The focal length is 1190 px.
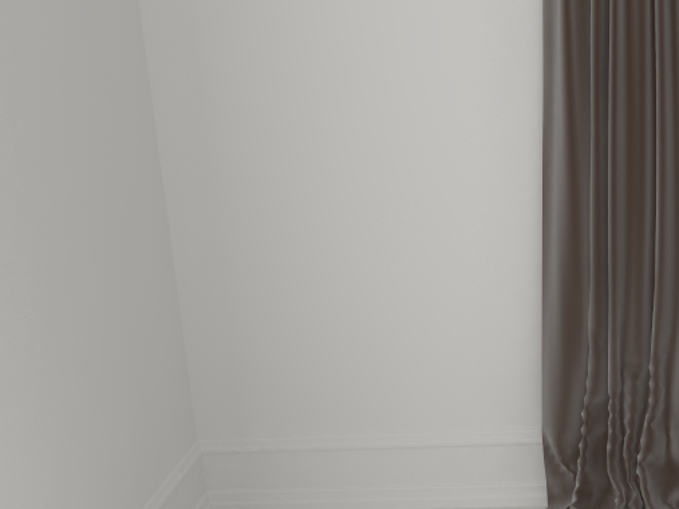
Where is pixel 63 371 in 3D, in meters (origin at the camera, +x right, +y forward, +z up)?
(-0.56, 2.45, -0.24)

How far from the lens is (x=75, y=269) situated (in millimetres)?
2545

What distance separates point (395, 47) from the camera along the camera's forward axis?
9.60 feet

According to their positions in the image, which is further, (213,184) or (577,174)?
(213,184)

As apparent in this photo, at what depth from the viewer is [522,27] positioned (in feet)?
9.39

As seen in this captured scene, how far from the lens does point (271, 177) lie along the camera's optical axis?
10.0ft

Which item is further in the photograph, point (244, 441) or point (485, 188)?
point (244, 441)

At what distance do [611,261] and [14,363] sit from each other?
1378mm

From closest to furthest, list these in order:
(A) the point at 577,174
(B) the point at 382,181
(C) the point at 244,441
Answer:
(A) the point at 577,174, (B) the point at 382,181, (C) the point at 244,441

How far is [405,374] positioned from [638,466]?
2.12 feet

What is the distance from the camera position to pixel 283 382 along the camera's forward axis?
10.4 ft

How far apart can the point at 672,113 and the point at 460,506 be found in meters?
1.17

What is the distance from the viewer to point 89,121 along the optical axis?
8.74ft

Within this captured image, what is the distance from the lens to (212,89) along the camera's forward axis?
3.03 metres

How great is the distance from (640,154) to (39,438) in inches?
57.8

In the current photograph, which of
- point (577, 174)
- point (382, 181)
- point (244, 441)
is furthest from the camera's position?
point (244, 441)

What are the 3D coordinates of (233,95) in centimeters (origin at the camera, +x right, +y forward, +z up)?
(-26, 303, 39)

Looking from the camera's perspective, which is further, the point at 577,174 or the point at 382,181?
the point at 382,181

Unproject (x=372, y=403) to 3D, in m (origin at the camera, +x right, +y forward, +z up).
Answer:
(0.09, 3.14, -0.40)

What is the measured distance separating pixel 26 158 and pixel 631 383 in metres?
1.51

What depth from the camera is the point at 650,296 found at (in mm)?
2844

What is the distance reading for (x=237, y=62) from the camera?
3.01 meters

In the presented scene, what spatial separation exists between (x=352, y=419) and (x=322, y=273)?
405 mm
